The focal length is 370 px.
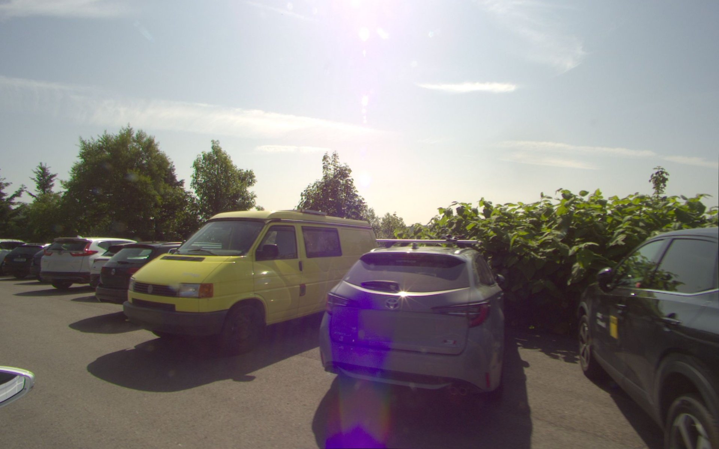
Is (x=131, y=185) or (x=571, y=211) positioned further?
(x=131, y=185)

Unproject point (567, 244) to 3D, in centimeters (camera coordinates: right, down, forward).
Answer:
(358, 21, 634)

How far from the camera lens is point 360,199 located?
14969 millimetres

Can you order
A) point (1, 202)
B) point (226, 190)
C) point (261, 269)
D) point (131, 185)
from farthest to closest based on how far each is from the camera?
1. point (1, 202)
2. point (226, 190)
3. point (131, 185)
4. point (261, 269)

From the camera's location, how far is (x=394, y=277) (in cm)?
338

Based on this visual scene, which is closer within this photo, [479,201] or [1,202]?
[479,201]

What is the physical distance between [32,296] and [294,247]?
8.45 meters

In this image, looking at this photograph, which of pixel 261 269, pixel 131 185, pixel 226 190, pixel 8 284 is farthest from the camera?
pixel 226 190

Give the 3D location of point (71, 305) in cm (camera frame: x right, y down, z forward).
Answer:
(-657, 163, 838)

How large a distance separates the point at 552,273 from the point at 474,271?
374 cm

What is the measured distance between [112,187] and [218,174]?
636 cm

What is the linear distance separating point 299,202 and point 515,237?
32.0 feet

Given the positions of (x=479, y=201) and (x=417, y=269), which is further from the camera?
(x=479, y=201)

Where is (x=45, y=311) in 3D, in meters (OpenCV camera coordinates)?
(-6.57, 1.60, 7.67)

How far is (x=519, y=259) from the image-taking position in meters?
6.77

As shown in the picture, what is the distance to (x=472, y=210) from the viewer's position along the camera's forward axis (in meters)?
8.64

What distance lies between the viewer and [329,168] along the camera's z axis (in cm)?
1527

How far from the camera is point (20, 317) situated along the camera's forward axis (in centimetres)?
702

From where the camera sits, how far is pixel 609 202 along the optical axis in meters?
6.66

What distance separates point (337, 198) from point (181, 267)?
9616 millimetres

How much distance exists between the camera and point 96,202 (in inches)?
941

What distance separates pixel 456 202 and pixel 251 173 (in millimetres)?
21202

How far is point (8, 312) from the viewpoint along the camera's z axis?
756 cm
